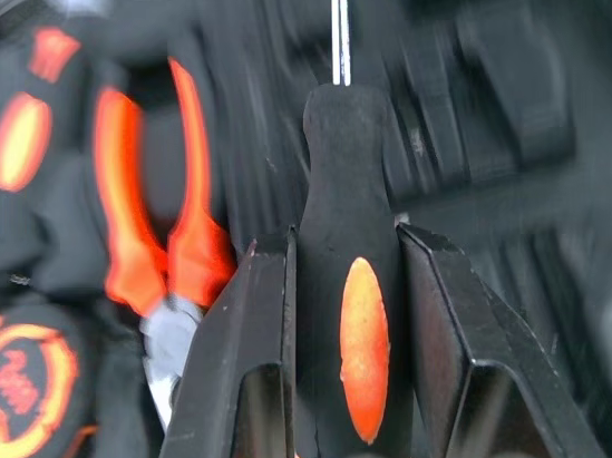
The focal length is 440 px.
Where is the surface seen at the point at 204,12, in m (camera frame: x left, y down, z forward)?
(0.040, -0.085, 0.170)

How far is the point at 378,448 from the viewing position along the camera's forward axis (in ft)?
0.234

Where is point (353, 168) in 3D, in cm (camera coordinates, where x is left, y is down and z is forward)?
(-1.0, -1.2, 8.9)

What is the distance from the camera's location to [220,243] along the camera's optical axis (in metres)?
0.144

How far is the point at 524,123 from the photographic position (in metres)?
0.127

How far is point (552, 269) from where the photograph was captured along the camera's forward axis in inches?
4.72

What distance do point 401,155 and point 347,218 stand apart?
6.2 cm

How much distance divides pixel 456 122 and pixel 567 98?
3.2cm

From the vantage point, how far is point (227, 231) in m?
0.144

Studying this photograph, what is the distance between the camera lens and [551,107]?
12.6 cm

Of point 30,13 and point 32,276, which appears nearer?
point 32,276

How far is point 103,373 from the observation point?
149 mm

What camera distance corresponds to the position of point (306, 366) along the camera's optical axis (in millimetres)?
76

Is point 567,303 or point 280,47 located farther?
point 280,47

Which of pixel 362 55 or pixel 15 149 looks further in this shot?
pixel 15 149

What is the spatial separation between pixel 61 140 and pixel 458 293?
0.544 feet

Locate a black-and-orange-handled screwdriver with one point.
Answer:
(349, 283)

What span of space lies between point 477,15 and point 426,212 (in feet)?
0.230
